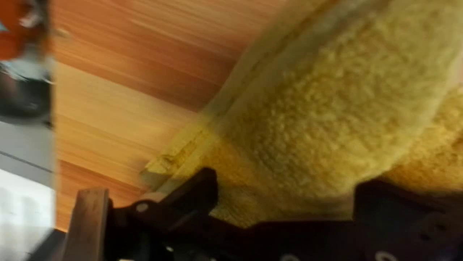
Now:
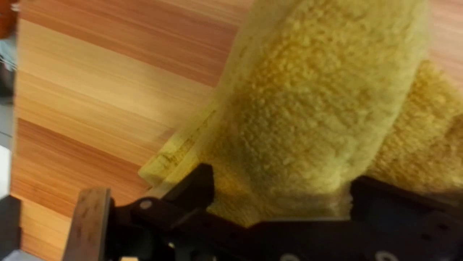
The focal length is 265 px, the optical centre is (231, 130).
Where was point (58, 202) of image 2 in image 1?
hidden
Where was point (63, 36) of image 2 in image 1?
[108, 86]
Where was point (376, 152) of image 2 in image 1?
hidden
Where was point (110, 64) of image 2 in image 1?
[161, 117]
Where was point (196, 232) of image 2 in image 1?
on the gripper
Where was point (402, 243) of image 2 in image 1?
on the gripper
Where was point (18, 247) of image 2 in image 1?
out of view
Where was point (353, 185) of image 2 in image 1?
hidden
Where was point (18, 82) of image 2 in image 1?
[53, 127]
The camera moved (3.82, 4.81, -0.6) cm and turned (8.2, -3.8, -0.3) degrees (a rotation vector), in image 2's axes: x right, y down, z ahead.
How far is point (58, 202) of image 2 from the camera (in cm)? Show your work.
Match in image 1: hidden, so can't triangulate
Estimated depth ≈ 18.0 cm
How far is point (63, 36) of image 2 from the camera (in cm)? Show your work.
Match in image 1: (108, 86)
Lens distortion: small
With the camera's turn undone = (108, 86) rotated by (-8.2, 3.8, 0.3) degrees = (130, 124)
Parallax in y = 124 − 36 = 88 px
Pixels from centre = 124 − 130 = -6 px
Depth = (focal length × move down − pixels from centre × move ahead) ÷ parallax = (265 × 4.81 − (-6) × (-0.6)) ÷ 88 = (1274.65 − 3.6) ÷ 88 = 1271.05 ÷ 88 = 14.4 cm
